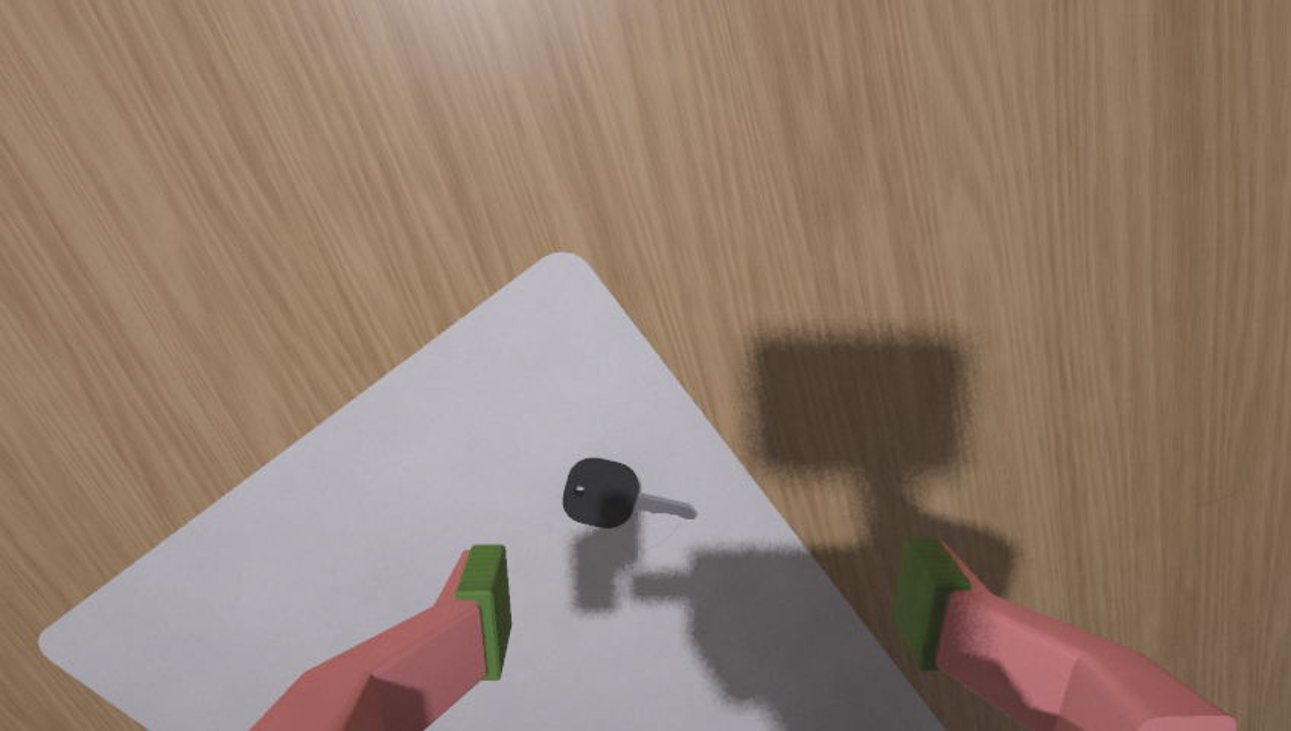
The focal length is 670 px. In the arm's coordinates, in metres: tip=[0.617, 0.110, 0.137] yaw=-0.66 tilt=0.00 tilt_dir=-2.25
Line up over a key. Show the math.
Key: pixel (611, 495)
Going straight down, the gripper lands at: (671, 390)
Gap right in the picture: about -0.021 m
Gap up in the picture: about -0.039 m
Picture right, in the arm's axes = (cos(yaw), sin(yaw)) = (cos(-0.66), sin(-0.66)) = (0.790, -0.613)
Picture up, in the arm's axes = (-sin(yaw), cos(yaw)) = (0.613, 0.790)
Move = gap right * picture right + gap up * picture up = -0.021 * (0.790, -0.613) + (-0.039) * (0.613, 0.790) = (-0.040, -0.018) m
Goal = tip + move = (0.617, 0.110) + (-0.040, -0.018) = (0.577, 0.092) m
Distance to move = sqrt((-0.040)^2 + (-0.018)^2) = 0.044 m
Lined up before the move (within 0.02 m)? 0.044 >= 0.02, so no
